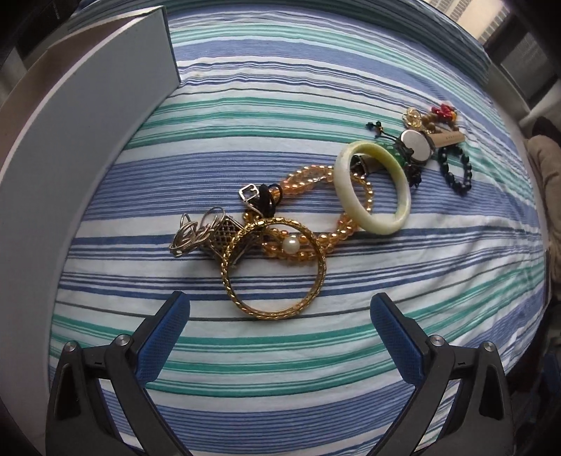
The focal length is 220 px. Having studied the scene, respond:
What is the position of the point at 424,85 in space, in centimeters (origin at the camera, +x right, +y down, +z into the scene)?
(24.4, -24.6, 23.7)

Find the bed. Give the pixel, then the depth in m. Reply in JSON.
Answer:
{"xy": [351, 368], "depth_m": 0.132}

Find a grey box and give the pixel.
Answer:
[88, 123]

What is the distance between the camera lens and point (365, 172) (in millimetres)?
169

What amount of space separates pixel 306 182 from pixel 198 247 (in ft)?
0.299

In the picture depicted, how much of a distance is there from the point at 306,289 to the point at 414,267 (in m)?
0.099

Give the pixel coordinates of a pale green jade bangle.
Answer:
(372, 186)

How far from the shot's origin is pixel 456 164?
0.198m

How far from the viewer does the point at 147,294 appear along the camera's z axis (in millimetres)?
127

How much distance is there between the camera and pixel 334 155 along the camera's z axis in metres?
0.171

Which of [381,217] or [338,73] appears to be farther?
[338,73]

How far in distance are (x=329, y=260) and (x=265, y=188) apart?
0.068 meters

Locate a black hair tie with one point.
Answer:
[268,198]

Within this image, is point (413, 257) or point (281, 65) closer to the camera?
point (413, 257)

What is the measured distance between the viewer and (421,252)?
161 mm

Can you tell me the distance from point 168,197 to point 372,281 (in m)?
0.165

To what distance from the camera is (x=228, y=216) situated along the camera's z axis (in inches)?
5.73

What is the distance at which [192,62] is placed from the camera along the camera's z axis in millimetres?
184

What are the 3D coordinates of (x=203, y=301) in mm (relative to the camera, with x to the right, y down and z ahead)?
(-50, 46, 132)

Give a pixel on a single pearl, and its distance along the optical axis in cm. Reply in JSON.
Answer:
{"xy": [291, 245], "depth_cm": 14.3}

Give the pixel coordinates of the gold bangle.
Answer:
(277,267)

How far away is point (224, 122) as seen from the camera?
6.53 inches

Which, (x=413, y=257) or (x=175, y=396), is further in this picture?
(x=413, y=257)
